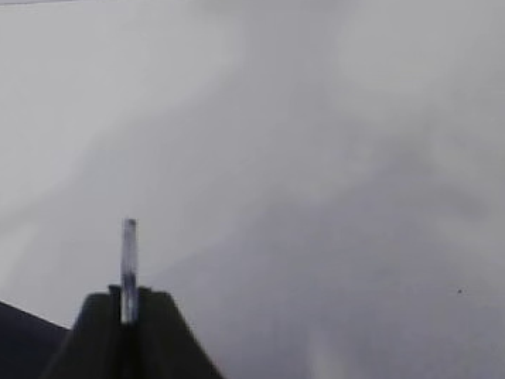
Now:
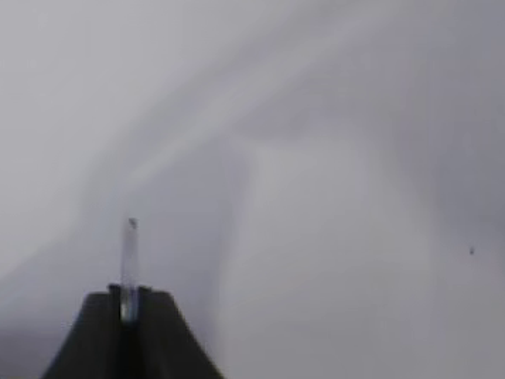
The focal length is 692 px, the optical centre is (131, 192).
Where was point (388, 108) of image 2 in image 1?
[304, 325]
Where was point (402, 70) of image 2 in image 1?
[315, 299]
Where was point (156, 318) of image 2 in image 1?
on the gripper
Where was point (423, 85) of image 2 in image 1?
[329, 312]
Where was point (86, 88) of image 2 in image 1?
[86, 284]
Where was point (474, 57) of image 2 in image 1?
[363, 296]
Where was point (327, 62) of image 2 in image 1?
[263, 287]
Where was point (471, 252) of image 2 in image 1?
out of view
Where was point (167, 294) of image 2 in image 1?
on the gripper
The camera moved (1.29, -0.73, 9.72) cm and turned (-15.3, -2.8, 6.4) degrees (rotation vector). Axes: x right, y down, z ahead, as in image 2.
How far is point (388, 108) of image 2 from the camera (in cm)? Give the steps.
In image 1: (304, 325)
Lens distortion: small
Without the rotation = (304, 325) rotated by (15.3, 2.8, -6.4) degrees = (342, 117)
Shift in x = 342 − 388 = -46 px
Pixels from centre = 342 − 131 = 211 px
Depth = (focal length × move right − pixels from centre × move ahead) / shift = (692 × 1.29 − 211 × 9.72) / (-46) = (892.68 − 2050.92) / (-46) = -1158.24 / (-46) = 25.2 cm
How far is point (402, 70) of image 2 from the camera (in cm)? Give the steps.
In image 1: (315, 299)
Lens distortion: small
Without the rotation = (315, 299) rotated by (15.3, 2.8, -6.4) degrees = (352, 90)
Shift in x = 352 − 402 = -50 px
Pixels from centre = 352 − 131 = 221 px
Depth = (focal length × move right − pixels from centre × move ahead) / shift = (692 × 1.29 − 221 × 9.72) / (-50) = (892.68 − 2148.12) / (-50) = -1255.44 / (-50) = 25.1 cm
